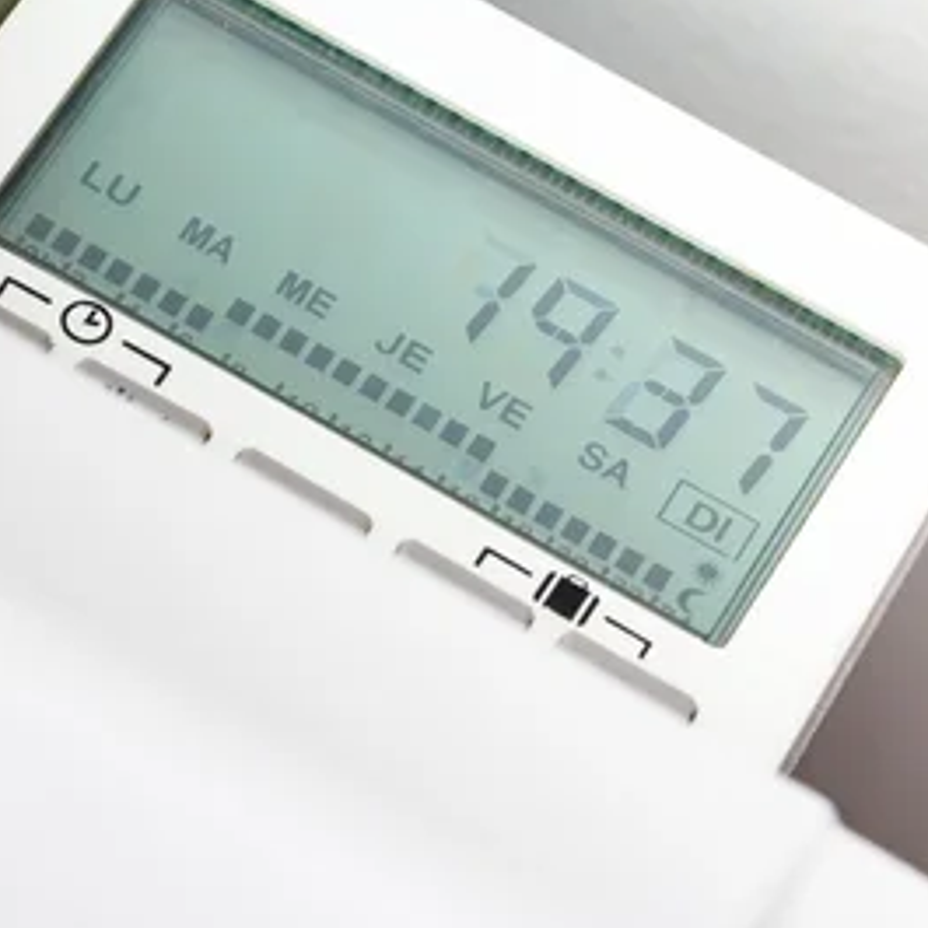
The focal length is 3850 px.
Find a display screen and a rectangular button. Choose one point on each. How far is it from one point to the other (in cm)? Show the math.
Display screen: at (442, 299), depth: about 27.2 cm
Rectangular button: at (628, 674), depth: about 26.0 cm
Difference across the image: about 2.8 cm
Depth difference = 27.2 - 26.0 = 1.2 cm
Total distance = sqrt(difference across the image^2 + depth difference^2) = sqrt(2.8^2 + 1.2^2) = 3.0 cm
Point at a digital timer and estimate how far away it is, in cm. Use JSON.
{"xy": [460, 292], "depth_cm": 27.3}
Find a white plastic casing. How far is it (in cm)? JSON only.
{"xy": [565, 134], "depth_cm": 27.5}
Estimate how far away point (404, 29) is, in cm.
27.8
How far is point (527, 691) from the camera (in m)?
0.211
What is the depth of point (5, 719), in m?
0.209
